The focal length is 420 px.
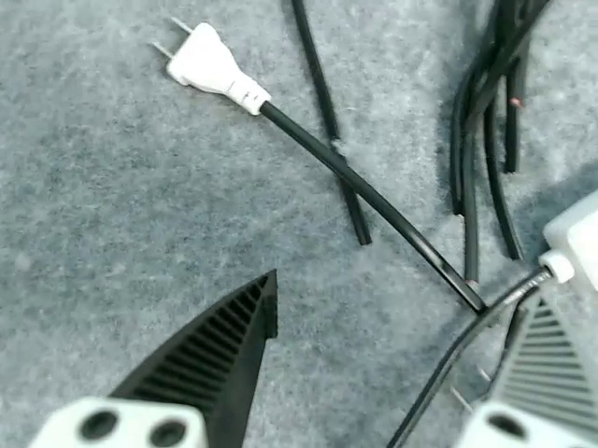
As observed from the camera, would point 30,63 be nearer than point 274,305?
No

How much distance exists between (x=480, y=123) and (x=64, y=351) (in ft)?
0.621

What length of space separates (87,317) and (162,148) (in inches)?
2.94

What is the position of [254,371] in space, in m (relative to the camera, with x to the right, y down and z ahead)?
(-0.011, 0.039, 0.111)

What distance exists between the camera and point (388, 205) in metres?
0.156

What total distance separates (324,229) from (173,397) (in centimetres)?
9.9

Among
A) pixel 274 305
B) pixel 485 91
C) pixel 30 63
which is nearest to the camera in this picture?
pixel 274 305

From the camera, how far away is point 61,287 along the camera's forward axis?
0.172 metres

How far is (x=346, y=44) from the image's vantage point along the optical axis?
0.173m

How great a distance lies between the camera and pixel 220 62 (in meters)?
0.162

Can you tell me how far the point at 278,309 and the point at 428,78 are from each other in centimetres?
11.1

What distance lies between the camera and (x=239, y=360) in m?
0.096

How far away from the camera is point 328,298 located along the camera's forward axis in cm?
16.8

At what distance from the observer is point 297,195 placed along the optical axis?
0.170 m

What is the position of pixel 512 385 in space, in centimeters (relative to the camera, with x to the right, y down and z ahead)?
(3.9, 2.9, 7.6)

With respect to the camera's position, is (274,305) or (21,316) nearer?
(274,305)

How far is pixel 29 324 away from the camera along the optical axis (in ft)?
0.562

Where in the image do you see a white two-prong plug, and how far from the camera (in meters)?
(207,61), 0.162 meters
